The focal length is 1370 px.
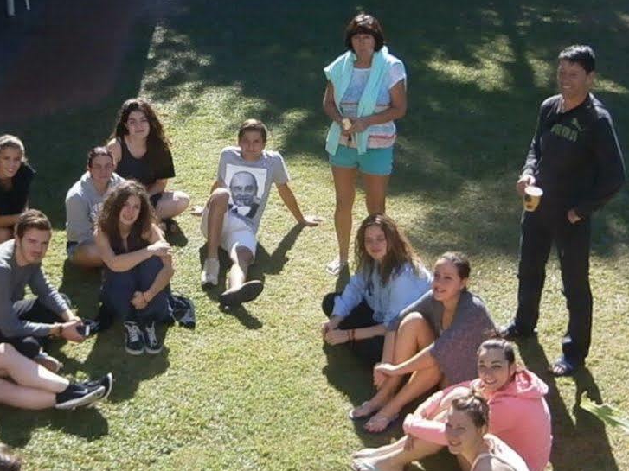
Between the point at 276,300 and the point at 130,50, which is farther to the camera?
the point at 130,50

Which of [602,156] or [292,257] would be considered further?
[292,257]

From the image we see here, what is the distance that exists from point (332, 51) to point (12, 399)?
26.1 ft

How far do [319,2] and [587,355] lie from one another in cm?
904

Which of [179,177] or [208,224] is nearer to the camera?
[208,224]

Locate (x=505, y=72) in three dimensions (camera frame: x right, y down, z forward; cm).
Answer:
(184, -158, 1357)

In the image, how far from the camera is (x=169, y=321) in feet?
26.3

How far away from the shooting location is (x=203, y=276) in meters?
8.69

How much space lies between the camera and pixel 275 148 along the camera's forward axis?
11395mm

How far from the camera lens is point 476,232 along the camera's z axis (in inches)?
379

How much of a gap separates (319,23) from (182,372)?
8306 mm

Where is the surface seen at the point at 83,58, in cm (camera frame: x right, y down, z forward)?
(-232, -178, 1368)

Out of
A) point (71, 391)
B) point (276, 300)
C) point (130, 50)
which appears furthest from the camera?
point (130, 50)

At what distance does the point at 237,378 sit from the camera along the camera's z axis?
7443 millimetres

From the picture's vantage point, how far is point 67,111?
1192cm

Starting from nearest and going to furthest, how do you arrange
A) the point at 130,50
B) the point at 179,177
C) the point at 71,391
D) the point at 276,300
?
the point at 71,391 < the point at 276,300 < the point at 179,177 < the point at 130,50

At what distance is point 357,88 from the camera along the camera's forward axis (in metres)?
8.35

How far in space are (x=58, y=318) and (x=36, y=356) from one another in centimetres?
43

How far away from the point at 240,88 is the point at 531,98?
267 cm

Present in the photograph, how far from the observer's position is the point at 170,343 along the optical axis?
25.8 ft

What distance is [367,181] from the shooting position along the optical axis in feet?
28.1

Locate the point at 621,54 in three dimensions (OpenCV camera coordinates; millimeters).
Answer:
(3079, -1816, 14221)

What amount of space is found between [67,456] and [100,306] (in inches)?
61.0
